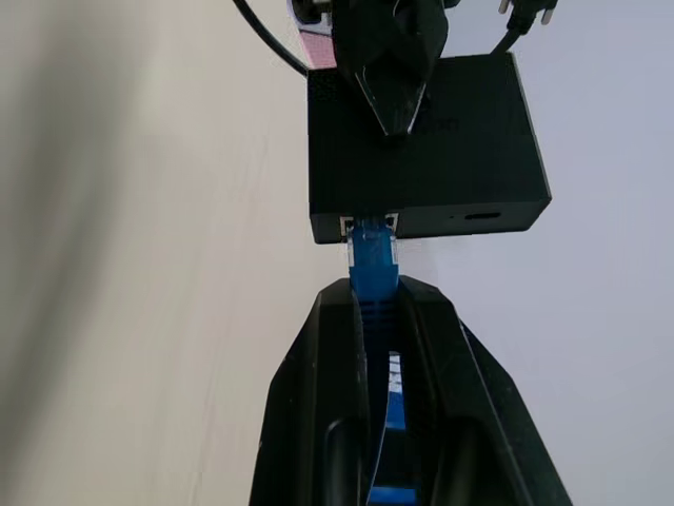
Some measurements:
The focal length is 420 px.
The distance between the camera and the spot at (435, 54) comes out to 4 in.
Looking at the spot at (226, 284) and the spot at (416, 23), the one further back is the spot at (226, 284).
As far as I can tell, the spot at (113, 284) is 8 in from the camera.
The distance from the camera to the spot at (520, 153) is 4 in.
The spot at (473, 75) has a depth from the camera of 4 in.
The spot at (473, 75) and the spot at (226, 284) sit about 10 in from each other.
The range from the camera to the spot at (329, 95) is 4 in.
